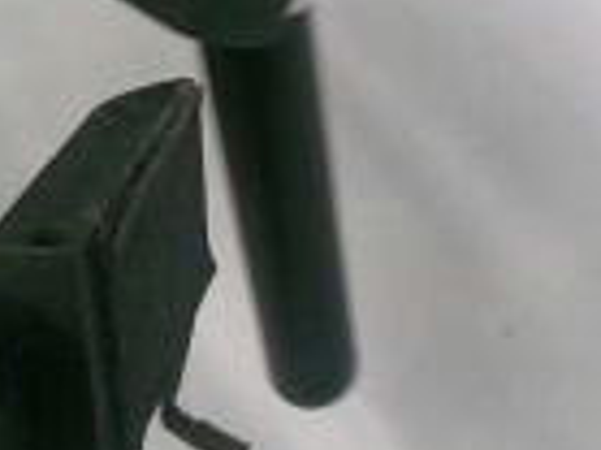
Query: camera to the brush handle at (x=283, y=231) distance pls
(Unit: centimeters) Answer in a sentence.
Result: The z-distance from the camera to the brush handle at (x=283, y=231) is 14.4 cm.
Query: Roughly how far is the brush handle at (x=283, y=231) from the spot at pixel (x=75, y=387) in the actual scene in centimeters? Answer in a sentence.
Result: A string stretched from the brush handle at (x=283, y=231) to the spot at pixel (x=75, y=387) would measure 7.1 cm.
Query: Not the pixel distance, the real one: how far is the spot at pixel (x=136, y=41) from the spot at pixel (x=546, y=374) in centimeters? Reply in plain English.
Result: Straight-line distance, the spot at pixel (x=136, y=41) to the spot at pixel (x=546, y=374): 15.4 cm.
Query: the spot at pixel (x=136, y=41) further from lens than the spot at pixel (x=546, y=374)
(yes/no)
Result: Yes
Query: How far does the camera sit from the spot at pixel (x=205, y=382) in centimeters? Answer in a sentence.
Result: The spot at pixel (x=205, y=382) has a depth from the camera of 22.1 cm.
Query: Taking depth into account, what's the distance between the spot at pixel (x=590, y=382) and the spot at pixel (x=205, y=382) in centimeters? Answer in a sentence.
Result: The distance from the spot at pixel (x=590, y=382) to the spot at pixel (x=205, y=382) is 8.5 cm.
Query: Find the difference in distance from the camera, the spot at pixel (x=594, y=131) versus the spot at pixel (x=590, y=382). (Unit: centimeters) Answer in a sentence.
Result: The additional distance from the camera to the spot at pixel (x=594, y=131), beyond the spot at pixel (x=590, y=382), is 3.0 cm.
